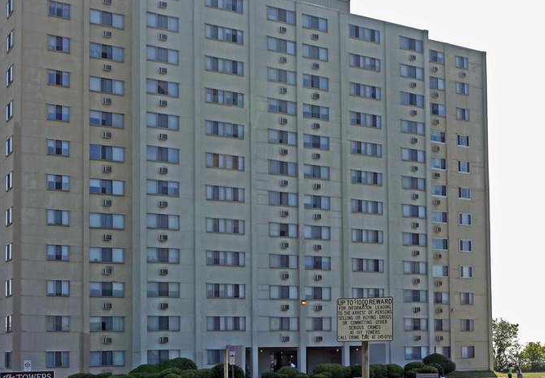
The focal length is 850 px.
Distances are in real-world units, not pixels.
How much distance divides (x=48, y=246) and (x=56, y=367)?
9008mm

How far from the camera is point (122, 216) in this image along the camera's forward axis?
67.6 metres

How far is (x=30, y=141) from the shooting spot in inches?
2531

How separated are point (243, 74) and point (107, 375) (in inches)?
1328

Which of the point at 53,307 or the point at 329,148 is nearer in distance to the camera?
the point at 53,307

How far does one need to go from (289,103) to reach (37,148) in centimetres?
2371

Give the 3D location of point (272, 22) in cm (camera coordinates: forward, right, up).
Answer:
(7728, 0, 1519)

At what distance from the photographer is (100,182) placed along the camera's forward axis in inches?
2637

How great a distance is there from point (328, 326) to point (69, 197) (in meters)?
26.5

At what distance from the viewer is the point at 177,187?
70.2 metres

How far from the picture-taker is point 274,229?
2952 inches

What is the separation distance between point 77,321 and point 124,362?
5.01 meters

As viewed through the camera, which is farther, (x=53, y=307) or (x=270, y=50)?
(x=270, y=50)

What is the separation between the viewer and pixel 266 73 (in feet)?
250

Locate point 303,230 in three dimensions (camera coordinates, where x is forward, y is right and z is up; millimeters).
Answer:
(76529, 2765, -3715)

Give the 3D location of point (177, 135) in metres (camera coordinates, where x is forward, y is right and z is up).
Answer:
(70.51, -7.88, 4.48)

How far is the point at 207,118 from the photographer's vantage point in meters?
72.2

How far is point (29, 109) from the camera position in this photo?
64.6 metres

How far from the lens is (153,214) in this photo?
68468 millimetres

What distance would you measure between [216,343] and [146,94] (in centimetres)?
2128
